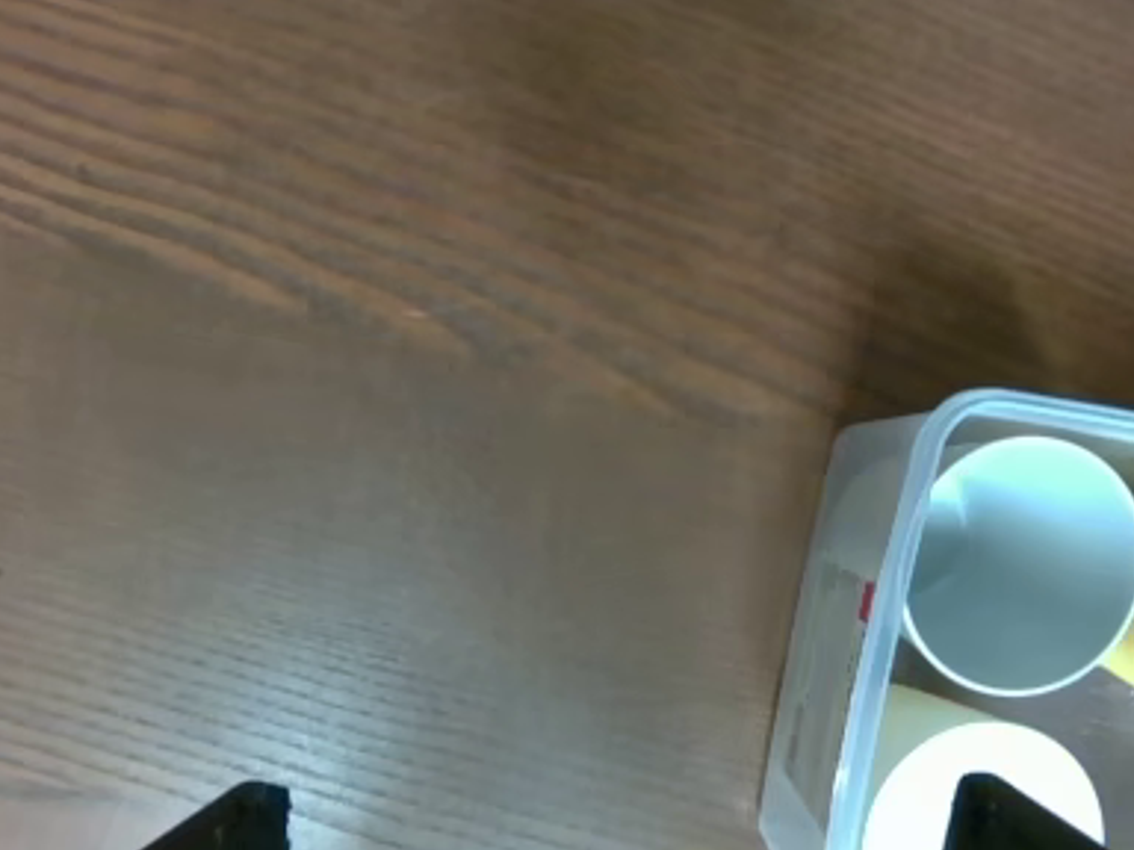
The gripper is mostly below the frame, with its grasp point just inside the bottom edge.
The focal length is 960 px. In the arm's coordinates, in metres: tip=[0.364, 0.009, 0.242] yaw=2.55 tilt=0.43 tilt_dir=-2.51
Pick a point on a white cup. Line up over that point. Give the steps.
White cup: pixel (1035, 544)
Spot straight below the gripper: (485, 540)
Gap right in the picture ≈ 0.182 m
Gap up in the picture ≈ 0.003 m
Picture right, in the arm's axes = (cos(yaw), sin(yaw)) = (cos(2.55), sin(2.55)) = (-0.830, 0.558)
Picture up, in the arm's axes = (-sin(yaw), cos(yaw)) = (-0.558, -0.830)
Move = gap right × picture right + gap up × picture up = 0.182 × (-0.830, 0.558) + 0.003 × (-0.558, -0.830) = (-0.153, 0.099) m
Goal = tip + move = (0.364, 0.009) + (-0.153, 0.099) = (0.211, 0.108) m
Distance to move = √((-0.153)² + 0.099²) = 0.182 m
Lined up to begin with (within 0.02 m)? 0.182 ≥ 0.02, so no
